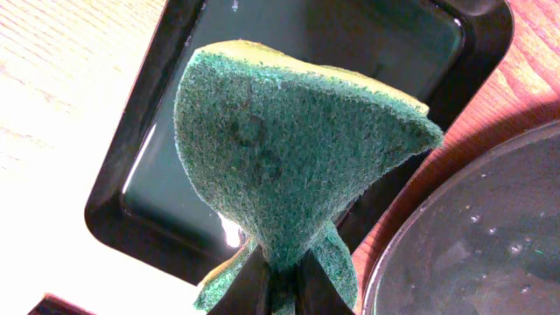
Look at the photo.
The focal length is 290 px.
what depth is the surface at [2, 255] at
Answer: 26.1cm.
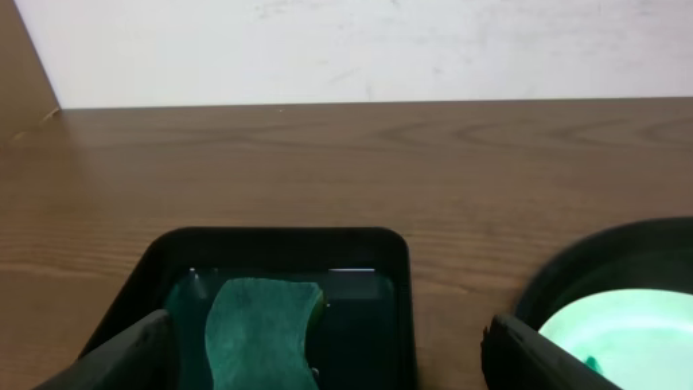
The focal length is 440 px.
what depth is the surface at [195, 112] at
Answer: 62.5cm.
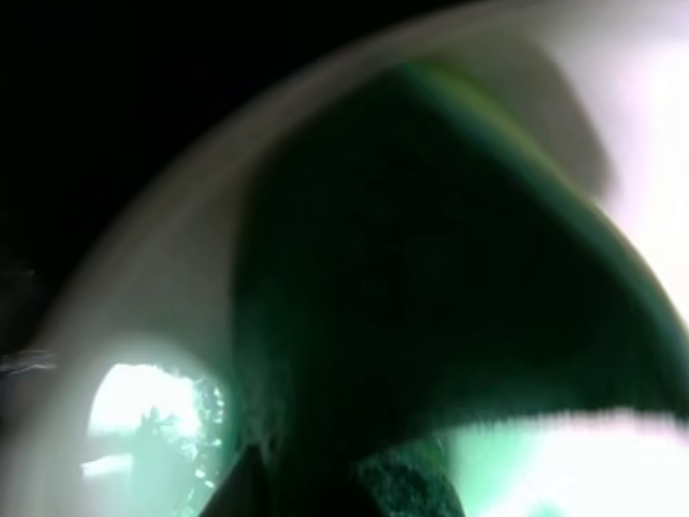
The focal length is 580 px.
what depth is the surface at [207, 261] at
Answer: 9.9cm.
